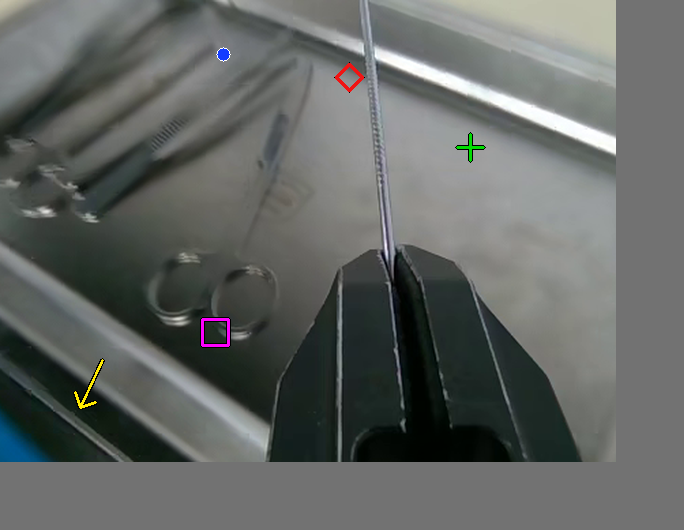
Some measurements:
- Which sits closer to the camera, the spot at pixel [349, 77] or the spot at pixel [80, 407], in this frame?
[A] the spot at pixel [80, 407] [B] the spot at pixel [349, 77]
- [A]
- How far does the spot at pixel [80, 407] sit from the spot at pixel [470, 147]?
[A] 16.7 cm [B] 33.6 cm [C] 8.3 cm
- [A]
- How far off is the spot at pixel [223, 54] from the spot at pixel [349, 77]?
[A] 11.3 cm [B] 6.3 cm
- [B]
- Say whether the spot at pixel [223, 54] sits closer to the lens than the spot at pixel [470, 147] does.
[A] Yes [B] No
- [B]
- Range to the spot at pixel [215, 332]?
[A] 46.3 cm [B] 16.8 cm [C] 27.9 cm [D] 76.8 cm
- [B]
